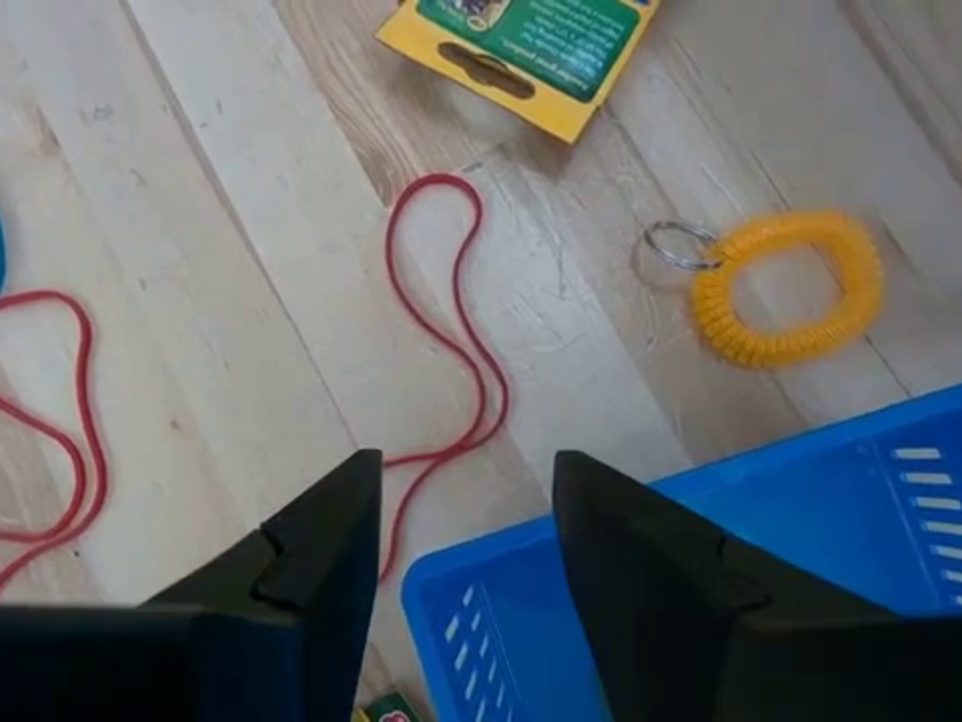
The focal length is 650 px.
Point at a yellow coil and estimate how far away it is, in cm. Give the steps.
Location: (822, 229)
Endpoints: (693, 312), (880, 265)
Apparent size = √((880 − 693)² + (312 − 265)²) = 193 px
Real size ≈ 5.7 cm
Distance from the camera = focal length × real size ÷ apparent size = 650 × 5.7 ÷ 193 = 19.2 cm
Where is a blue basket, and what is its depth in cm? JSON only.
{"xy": [894, 500], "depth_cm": 19.0}
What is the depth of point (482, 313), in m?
0.206
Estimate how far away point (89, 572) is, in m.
0.209
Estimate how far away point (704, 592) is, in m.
0.062
